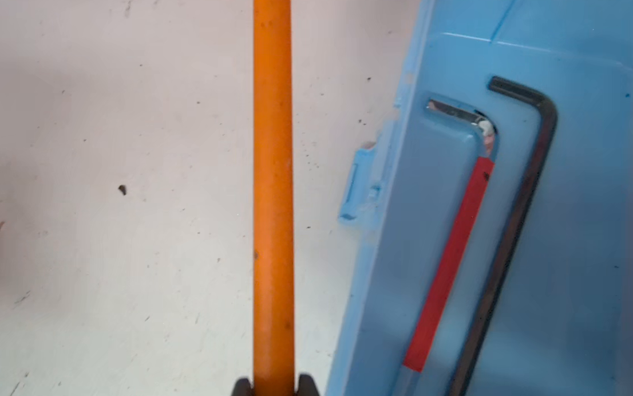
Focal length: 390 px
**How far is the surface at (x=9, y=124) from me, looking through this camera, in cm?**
29.1 cm.

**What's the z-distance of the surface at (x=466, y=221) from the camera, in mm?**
250 mm.

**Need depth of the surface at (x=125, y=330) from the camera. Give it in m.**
0.245 m.

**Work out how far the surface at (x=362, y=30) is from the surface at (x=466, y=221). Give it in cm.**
15.3 cm.

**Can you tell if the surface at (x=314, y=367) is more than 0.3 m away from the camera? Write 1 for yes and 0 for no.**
0

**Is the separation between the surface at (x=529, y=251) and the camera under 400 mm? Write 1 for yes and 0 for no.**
1

